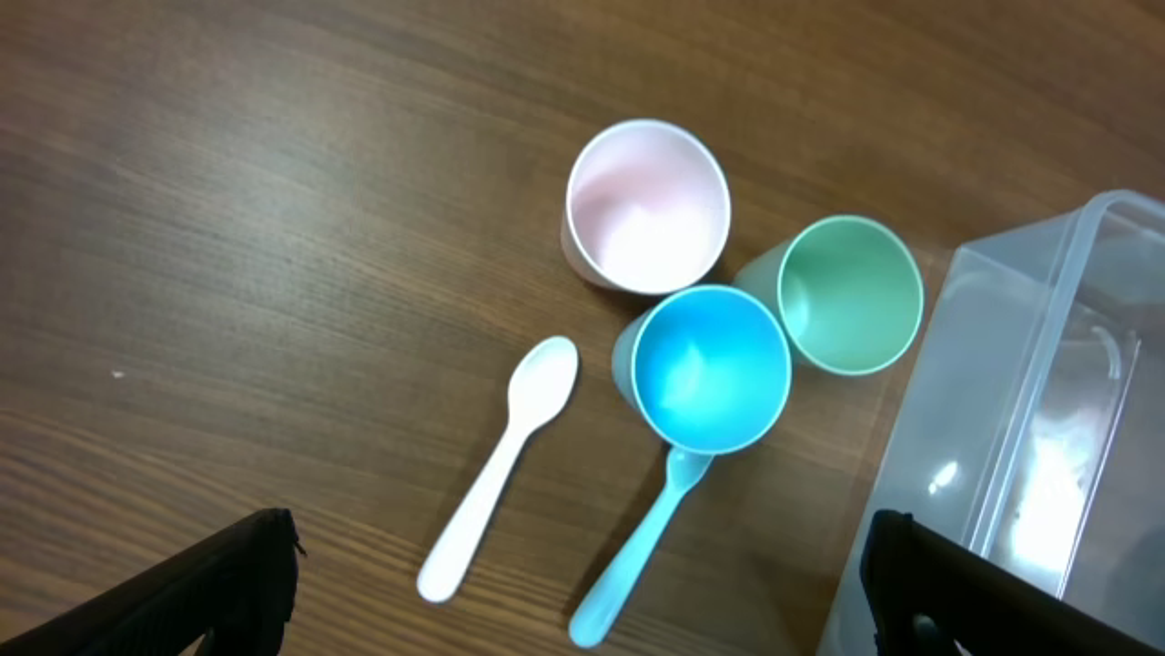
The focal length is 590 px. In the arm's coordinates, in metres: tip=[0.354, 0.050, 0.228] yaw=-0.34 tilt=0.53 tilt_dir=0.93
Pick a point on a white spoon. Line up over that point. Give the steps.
White spoon: pixel (539, 381)
Where the gripper would land: (509, 410)
Error right in the image ≈ 0.016 m
Error up in the image ≈ 0.015 m
Image right, in the arm's axes = (cos(yaw), sin(yaw)) = (cos(-0.34), sin(-0.34)) = (0.943, -0.333)
Image up, in the arm's axes = (-sin(yaw), cos(yaw)) = (0.333, 0.943)
Move = error right × image right + error up × image up = 0.016 × (0.943, -0.333) + 0.015 × (0.333, 0.943) = (0.020, 0.009) m
Goal = tip + move = (0.354, 0.050) + (0.020, 0.009) = (0.374, 0.059) m
Length of the move = √(0.020² + 0.009²) = 0.022 m
Already lined up (within 0.02 m)? 0.022 ≥ 0.02, so no
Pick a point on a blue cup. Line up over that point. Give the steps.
Blue cup: pixel (701, 363)
Where the gripper would land: (509, 410)
Error right in the image ≈ 0.110 m
Error up in the image ≈ 0.026 m
Image right, in the arm's axes = (cos(yaw), sin(yaw)) = (cos(-0.34), sin(-0.34)) = (0.943, -0.333)
Image up, in the arm's axes = (-sin(yaw), cos(yaw)) = (0.333, 0.943)
Move = error right × image right + error up × image up = 0.110 × (0.943, -0.333) + 0.026 × (0.333, 0.943) = (0.112, -0.012) m
Goal = tip + move = (0.354, 0.050) + (0.112, -0.012) = (0.466, 0.038) m
Length of the move = √(0.112² + (-0.012)²) = 0.113 m
Already lined up (within 0.02 m)? 0.113 ≥ 0.02, so no
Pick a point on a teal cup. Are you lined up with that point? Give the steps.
Teal cup: pixel (834, 281)
Where the gripper would land: (509, 410)
Error right in the image ≈ 0.184 m
Error up in the image ≈ 0.074 m
Image right, in the arm's axes = (cos(yaw), sin(yaw)) = (cos(-0.34), sin(-0.34)) = (0.943, -0.333)
Image up, in the arm's axes = (-sin(yaw), cos(yaw)) = (0.333, 0.943)
Move = error right × image right + error up × image up = 0.184 × (0.943, -0.333) + 0.074 × (0.333, 0.943) = (0.198, 0.009) m
Goal = tip + move = (0.354, 0.050) + (0.198, 0.009) = (0.552, 0.059) m
Length of the move = √(0.198² + 0.009²) = 0.198 m
Lined up (within 0.02 m)? 0.198 ≥ 0.02, so no
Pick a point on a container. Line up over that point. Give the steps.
Container: pixel (1062, 480)
Where the gripper would land: (509, 410)
Error right in the image ≈ 0.372 m
Error up in the image ≈ -0.052 m
Image right, in the arm's axes = (cos(yaw), sin(yaw)) = (cos(-0.34), sin(-0.34)) = (0.943, -0.333)
Image up, in the arm's axes = (-sin(yaw), cos(yaw)) = (0.333, 0.943)
Move = error right × image right + error up × image up = 0.372 × (0.943, -0.333) + (-0.052) × (0.333, 0.943) = (0.333, -0.173) m
Goal = tip + move = (0.354, 0.050) + (0.333, -0.173) = (0.687, -0.123) m
Length of the move = √(0.333² + (-0.173)²) = 0.375 m
Already lined up (within 0.02 m)? 0.375 ≥ 0.02, so no
